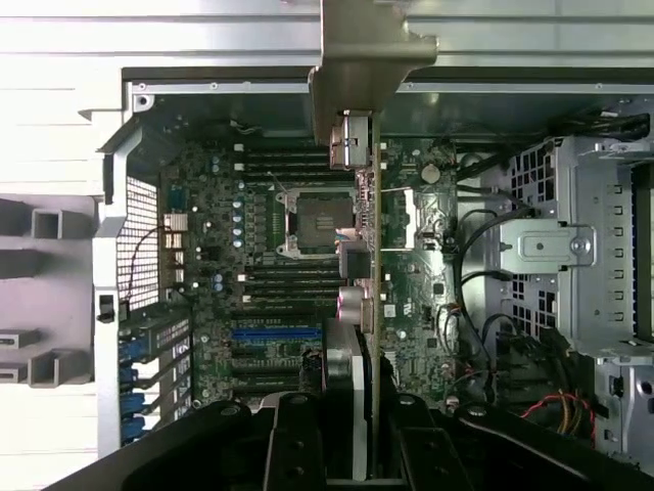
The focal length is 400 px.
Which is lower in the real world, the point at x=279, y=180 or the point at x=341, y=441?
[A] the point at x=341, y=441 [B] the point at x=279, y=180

B

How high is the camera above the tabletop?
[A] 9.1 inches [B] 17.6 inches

B

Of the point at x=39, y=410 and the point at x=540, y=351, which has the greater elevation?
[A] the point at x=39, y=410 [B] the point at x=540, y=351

B

